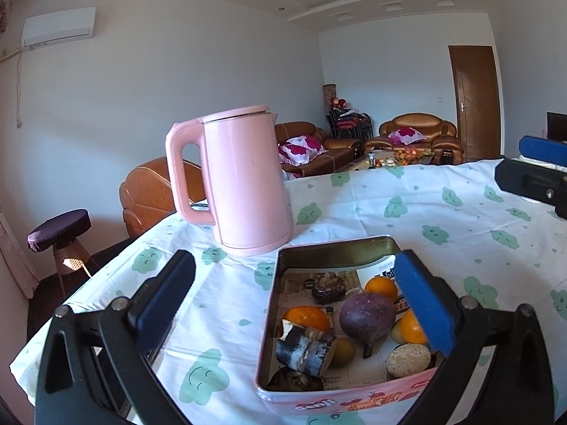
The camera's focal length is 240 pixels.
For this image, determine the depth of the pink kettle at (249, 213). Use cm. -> 36.7
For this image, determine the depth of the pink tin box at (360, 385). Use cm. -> 13.9
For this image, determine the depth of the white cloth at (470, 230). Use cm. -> 32.2
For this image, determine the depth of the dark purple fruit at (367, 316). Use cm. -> 17.1
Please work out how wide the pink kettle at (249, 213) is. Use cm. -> 17.8
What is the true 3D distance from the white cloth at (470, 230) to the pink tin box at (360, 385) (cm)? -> 31.6
